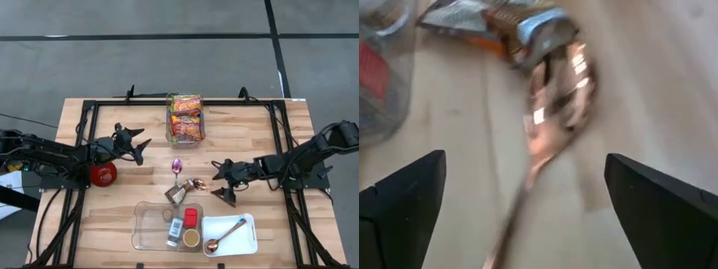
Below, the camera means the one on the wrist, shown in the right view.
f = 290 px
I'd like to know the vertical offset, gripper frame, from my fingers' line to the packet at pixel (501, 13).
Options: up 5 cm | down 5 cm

up 5 cm

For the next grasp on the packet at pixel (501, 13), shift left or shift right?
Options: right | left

left

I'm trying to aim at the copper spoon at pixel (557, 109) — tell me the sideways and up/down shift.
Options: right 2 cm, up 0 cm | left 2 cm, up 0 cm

right 2 cm, up 0 cm

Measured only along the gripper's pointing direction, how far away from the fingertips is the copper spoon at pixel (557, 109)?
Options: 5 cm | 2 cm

5 cm

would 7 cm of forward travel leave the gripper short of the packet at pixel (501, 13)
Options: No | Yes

Yes

